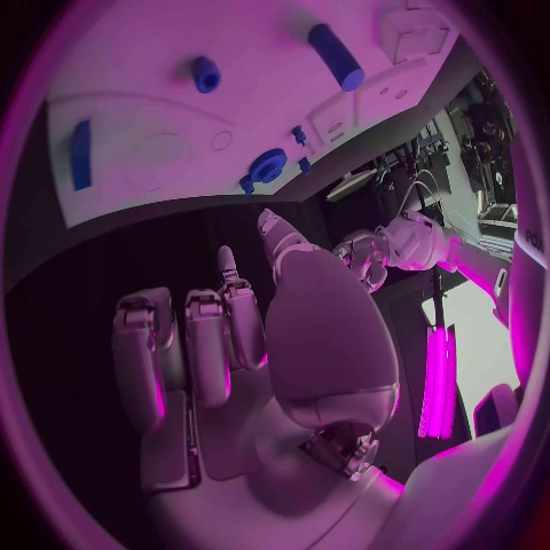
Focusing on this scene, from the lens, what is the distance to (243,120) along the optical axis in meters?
0.116

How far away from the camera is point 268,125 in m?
0.140

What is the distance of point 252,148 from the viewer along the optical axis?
168 mm

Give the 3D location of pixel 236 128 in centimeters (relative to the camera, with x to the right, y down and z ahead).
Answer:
(-3.3, -11.4, 12.3)

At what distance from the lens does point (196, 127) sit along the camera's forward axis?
9.7 cm

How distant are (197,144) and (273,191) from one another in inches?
11.14

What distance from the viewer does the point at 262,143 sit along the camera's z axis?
0.168m

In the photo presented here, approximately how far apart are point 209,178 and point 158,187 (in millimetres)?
67

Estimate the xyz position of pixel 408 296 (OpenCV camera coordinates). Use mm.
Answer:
(2214, 275, 1899)

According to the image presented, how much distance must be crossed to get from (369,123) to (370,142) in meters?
0.164

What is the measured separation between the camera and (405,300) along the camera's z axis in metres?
1.895

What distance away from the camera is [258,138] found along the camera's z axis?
0.153m

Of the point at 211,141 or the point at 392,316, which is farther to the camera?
the point at 392,316

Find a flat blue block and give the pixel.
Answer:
[80,155]

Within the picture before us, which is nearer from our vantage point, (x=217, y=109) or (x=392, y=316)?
(x=217, y=109)

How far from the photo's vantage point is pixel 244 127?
0.415ft

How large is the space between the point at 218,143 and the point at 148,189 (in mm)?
82

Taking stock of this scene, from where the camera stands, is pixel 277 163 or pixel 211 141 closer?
pixel 211 141
